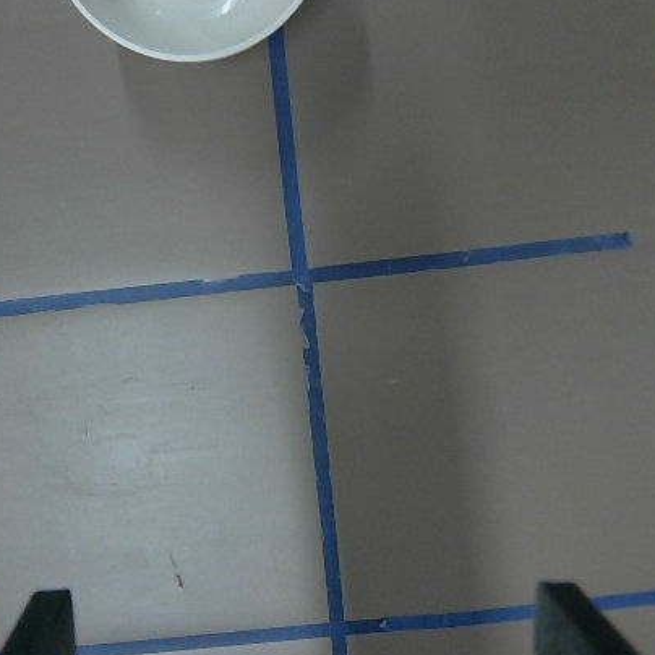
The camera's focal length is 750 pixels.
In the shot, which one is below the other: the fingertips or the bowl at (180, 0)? The fingertips
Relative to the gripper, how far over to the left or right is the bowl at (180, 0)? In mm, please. Left: 51 millimetres
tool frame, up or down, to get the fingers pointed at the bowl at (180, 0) Up
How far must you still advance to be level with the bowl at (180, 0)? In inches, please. About 12.6 inches
